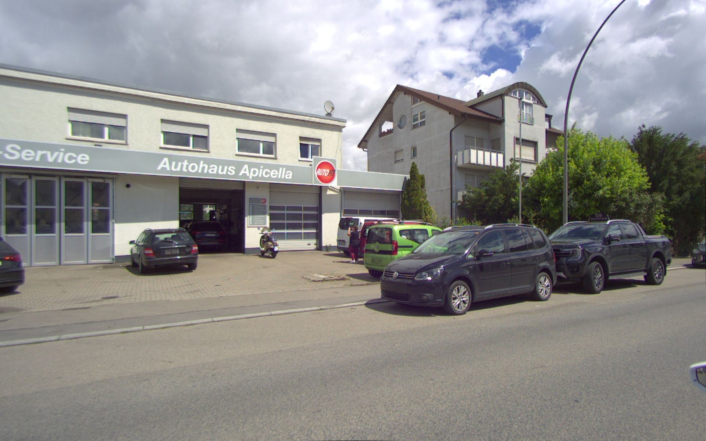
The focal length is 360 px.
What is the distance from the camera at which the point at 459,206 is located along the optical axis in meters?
24.1

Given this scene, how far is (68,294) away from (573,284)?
12634 millimetres

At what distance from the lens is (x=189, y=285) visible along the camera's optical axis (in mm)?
9350

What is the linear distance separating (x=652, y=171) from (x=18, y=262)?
93.1ft

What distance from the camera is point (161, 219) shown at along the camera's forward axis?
53.7 feet

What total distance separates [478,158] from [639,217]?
10130mm

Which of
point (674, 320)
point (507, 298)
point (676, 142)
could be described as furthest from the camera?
point (676, 142)

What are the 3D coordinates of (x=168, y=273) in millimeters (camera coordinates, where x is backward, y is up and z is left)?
(-11369, -1537, 5884)

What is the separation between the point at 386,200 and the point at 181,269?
13.3 m

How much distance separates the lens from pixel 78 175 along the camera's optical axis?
14889 mm

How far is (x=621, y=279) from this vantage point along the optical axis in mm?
10905

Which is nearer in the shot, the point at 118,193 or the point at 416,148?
the point at 118,193

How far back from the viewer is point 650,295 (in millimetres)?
8292

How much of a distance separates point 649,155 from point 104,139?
29267 millimetres

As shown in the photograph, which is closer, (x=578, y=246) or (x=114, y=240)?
(x=578, y=246)

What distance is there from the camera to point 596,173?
1783 centimetres

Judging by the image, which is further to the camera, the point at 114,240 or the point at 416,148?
the point at 416,148

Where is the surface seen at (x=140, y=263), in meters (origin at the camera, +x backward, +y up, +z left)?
(-11.93, -1.27, 7.10)

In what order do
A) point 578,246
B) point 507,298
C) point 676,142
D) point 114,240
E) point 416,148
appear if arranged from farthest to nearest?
1. point 416,148
2. point 676,142
3. point 114,240
4. point 578,246
5. point 507,298

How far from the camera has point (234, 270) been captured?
39.8 feet

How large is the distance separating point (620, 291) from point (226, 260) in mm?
13152

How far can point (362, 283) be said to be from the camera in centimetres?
987

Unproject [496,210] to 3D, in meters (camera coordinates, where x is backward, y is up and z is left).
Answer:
(-23.31, 0.76, -9.09)
